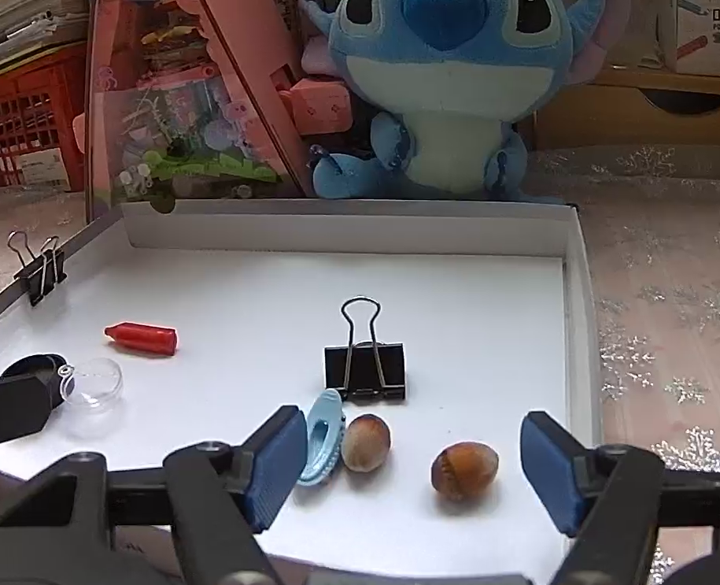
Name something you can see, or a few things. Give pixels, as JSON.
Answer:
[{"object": "white tray", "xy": [572, 279]}]

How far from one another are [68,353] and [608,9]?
1.307ft

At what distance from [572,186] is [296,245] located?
7.59 inches

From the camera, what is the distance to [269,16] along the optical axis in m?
0.385

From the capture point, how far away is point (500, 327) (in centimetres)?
27.1

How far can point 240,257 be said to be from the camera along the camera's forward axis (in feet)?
1.188

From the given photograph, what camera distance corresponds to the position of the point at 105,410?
24.9cm

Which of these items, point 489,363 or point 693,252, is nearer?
point 489,363

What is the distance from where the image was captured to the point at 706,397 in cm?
21.5

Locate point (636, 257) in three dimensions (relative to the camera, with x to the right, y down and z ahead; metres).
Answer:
(0.161, -0.020, 0.314)

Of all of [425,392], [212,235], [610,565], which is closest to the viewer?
[610,565]

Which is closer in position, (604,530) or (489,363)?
(604,530)

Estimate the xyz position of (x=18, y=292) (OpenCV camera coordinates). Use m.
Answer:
(-0.201, 0.001, 0.302)

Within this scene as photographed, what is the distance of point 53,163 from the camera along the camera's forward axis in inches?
19.71

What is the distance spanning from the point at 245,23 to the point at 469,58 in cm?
15.5

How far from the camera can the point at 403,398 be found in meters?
0.239

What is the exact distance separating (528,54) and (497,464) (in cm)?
22.7

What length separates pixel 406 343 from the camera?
271mm
